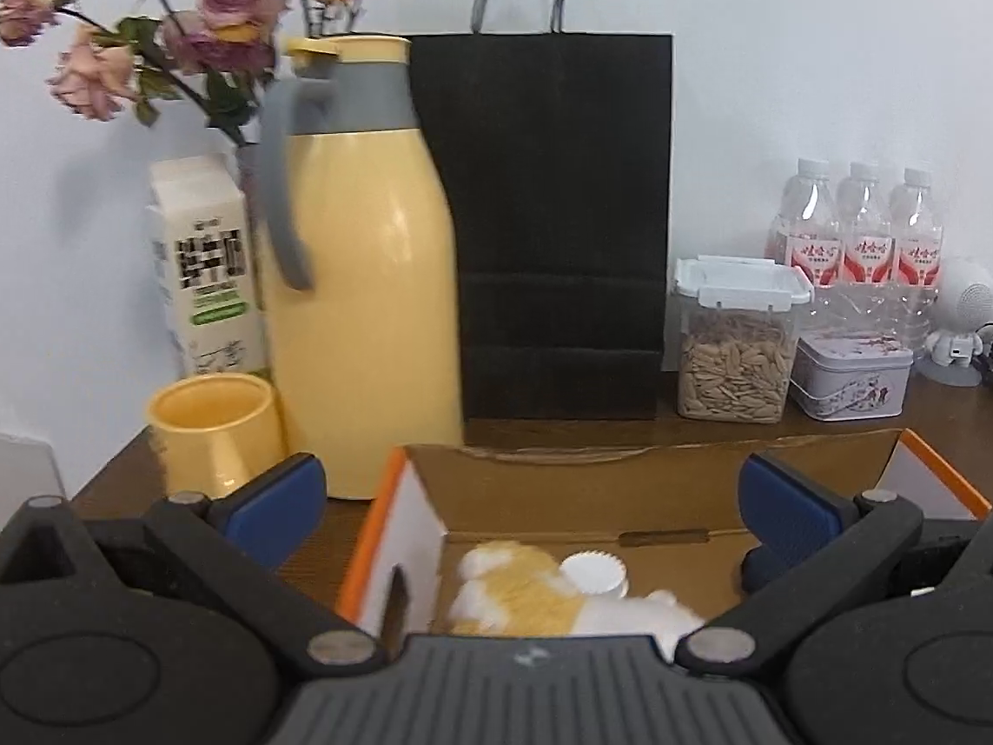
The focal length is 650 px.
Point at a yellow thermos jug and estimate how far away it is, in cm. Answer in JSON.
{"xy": [365, 275], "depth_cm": 39.9}
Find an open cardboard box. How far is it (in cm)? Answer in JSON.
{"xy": [625, 483], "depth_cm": 38.6}
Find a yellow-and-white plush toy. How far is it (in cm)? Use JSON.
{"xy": [513, 596], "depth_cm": 25.2}
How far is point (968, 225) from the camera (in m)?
0.633
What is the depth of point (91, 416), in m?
0.729
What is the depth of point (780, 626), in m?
0.063
